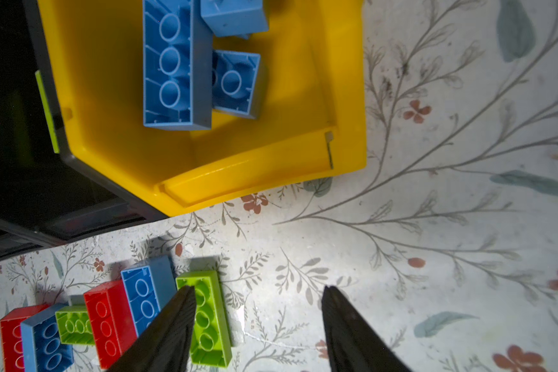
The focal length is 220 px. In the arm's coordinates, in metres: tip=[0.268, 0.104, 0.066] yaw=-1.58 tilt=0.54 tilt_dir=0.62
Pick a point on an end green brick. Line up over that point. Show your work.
End green brick: at (208, 315)
Where the gripper would land: (290, 252)
Gap right in the picture ≈ -0.059 m
Gap up in the picture ≈ -0.049 m
Picture right, in the arm's axes = (cos(yaw), sin(yaw)) = (cos(-1.58), sin(-1.58)) = (-0.009, -1.000)
Picture up, in the arm's axes = (-sin(yaw), cos(yaw)) = (1.000, -0.009)
Move = gap right · picture right + gap up · picture up = -0.059 · (-0.009, -1.000) + (-0.049) · (1.000, -0.009) = (-0.048, 0.059) m
New position = tip + move = (0.268, 0.104) + (-0.048, 0.059) = (0.220, 0.163) m
Length of the move = √((-0.048)² + 0.059²) = 0.076 m
Lined up before the move (within 0.02 m)? 0.076 ≥ 0.02, so no
